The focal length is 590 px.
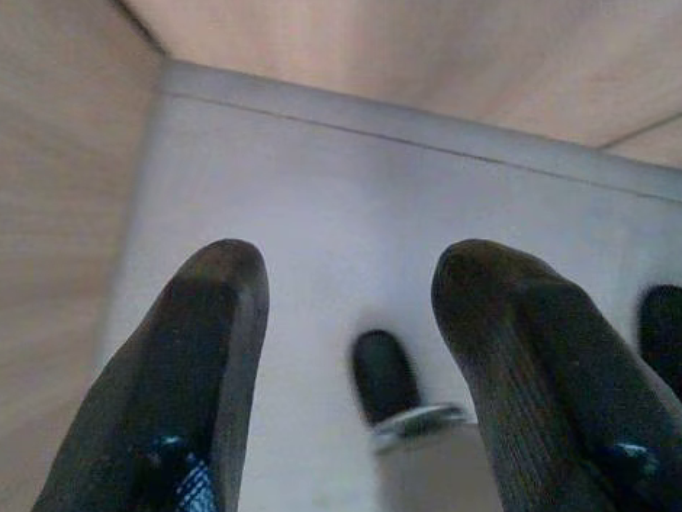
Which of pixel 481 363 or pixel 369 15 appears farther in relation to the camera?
pixel 369 15

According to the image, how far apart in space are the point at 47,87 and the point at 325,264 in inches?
14.22

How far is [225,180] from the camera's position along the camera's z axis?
0.684m

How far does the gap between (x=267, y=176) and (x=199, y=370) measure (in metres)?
0.636

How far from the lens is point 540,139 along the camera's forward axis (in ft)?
2.240

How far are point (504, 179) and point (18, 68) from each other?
514mm

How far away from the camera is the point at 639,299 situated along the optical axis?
0.705 metres

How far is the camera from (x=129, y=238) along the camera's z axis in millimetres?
676

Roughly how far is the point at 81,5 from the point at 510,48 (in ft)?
1.104

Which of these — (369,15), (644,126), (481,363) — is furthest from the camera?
(644,126)

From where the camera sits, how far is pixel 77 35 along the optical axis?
453 millimetres

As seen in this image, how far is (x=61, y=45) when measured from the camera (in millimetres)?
433

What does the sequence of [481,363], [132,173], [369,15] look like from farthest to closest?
[132,173] → [369,15] → [481,363]

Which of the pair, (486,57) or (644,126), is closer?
(486,57)

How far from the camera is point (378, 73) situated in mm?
568

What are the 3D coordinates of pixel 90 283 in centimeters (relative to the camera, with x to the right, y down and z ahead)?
(-26.6, 2.9, 61.5)

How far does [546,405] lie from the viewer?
66 mm

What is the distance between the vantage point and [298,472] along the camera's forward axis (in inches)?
27.52

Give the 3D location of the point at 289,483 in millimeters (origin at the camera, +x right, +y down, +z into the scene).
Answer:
(-61, 266, 699)

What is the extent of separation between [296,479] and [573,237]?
16.97 inches

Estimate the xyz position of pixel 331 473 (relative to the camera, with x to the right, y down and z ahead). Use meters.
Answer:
(-0.012, 0.254, 0.700)

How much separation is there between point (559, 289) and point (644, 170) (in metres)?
0.705

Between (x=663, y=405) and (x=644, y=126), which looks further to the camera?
(x=644, y=126)
